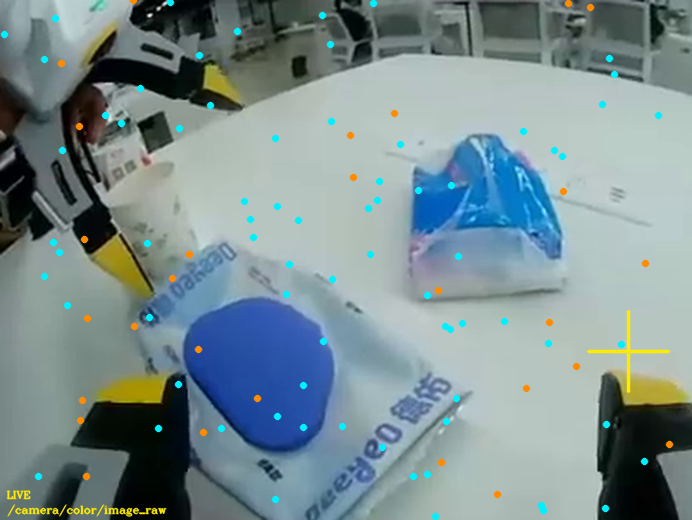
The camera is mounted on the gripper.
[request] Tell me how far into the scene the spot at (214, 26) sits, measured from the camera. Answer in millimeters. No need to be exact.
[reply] Relative to the camera, the spot at (214, 26) sits at a depth of 3859 millimetres.
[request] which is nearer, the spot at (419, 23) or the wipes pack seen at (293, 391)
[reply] Checking the spot at (419, 23) against the wipes pack seen at (293, 391), the one with less depth is the wipes pack seen at (293, 391).
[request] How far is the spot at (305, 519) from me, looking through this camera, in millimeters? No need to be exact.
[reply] From where the picture was taken, the spot at (305, 519) is about 125 millimetres away.
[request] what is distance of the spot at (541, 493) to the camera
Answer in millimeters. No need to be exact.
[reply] The spot at (541, 493) lies at roughly 122 millimetres from the camera.
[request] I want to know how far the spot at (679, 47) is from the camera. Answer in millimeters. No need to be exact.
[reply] The distance from the camera to the spot at (679, 47) is 1368 millimetres.
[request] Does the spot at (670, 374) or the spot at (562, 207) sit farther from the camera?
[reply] Comparing how far the spot at (670, 374) and the spot at (562, 207) are from the camera, the farther is the spot at (562, 207).
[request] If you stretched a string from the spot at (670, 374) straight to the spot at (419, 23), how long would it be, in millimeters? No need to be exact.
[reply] The vector from the spot at (670, 374) to the spot at (419, 23) has a length of 2921 millimetres.
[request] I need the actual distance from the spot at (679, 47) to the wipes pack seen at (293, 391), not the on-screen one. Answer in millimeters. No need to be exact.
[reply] Straight-line distance, the spot at (679, 47) to the wipes pack seen at (293, 391): 2963 millimetres.
